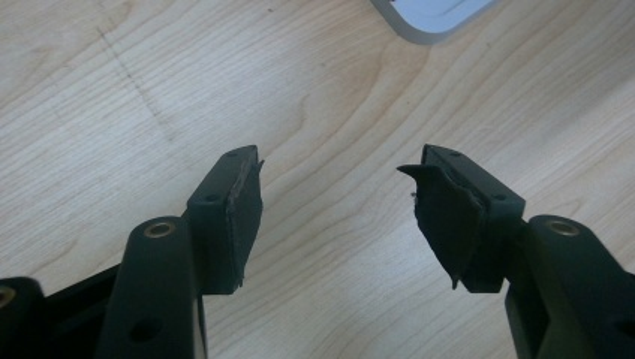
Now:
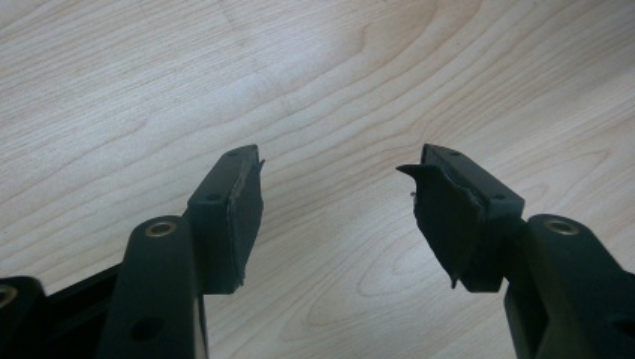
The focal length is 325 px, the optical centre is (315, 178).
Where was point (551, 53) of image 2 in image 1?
[511, 98]
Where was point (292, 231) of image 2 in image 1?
[245, 338]
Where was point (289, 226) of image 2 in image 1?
[242, 334]
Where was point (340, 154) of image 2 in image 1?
[289, 247]
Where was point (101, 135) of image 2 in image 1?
[28, 263]
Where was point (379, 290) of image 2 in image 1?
out of view
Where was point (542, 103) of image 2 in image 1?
[506, 157]
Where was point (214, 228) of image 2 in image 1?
on the gripper
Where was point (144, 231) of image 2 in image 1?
on the gripper
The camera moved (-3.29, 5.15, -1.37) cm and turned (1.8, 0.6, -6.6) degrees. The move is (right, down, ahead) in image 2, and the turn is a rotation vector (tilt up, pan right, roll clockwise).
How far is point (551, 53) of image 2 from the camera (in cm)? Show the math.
Same point in image 1: (511, 98)
Lens distortion: small
With the camera's turn undone = (511, 98) rotated by (-1.8, -0.6, 6.6) degrees = (512, 132)
Disparity in y = 132 - 53 = 79 px
Pixels from centre = 132 - 178 = -46 px
Depth = (focal length * move down - pixels from centre * move ahead) / disparity = (325 * 5.15 - (-46) * (-1.37)) / 79 = (1673.75 - 63.02) / 79 = 1610.73 / 79 = 20.4 cm
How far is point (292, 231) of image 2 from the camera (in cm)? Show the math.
Same point in image 1: (245, 338)
Lens distortion: small
With the camera's turn undone = (245, 338) rotated by (-1.8, -0.6, 6.6) degrees = (221, 342)
Disparity in y = 342 - 231 = 111 px
Pixels from centre = 342 - 178 = 164 px
Depth = (focal length * move down - pixels from centre * move ahead) / disparity = (325 * 5.15 - 164 * (-1.37)) / 111 = (1673.75 - (-224.68)) / 111 = 1898.43 / 111 = 17.1 cm
